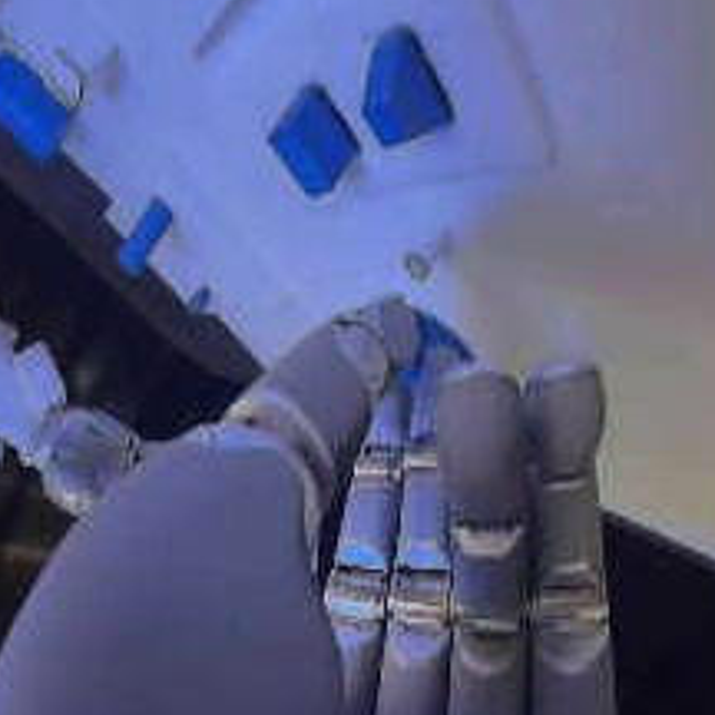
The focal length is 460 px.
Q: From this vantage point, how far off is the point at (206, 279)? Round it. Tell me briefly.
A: Around 31 centimetres.
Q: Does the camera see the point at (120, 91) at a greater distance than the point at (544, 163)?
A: yes
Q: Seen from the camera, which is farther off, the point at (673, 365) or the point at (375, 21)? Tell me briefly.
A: Farther: the point at (673, 365)
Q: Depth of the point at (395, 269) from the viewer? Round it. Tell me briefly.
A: 18 centimetres from the camera.
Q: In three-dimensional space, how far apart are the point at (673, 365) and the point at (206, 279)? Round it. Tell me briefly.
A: 28 centimetres
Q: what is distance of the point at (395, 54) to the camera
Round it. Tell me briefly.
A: Roughly 9 centimetres from the viewpoint.
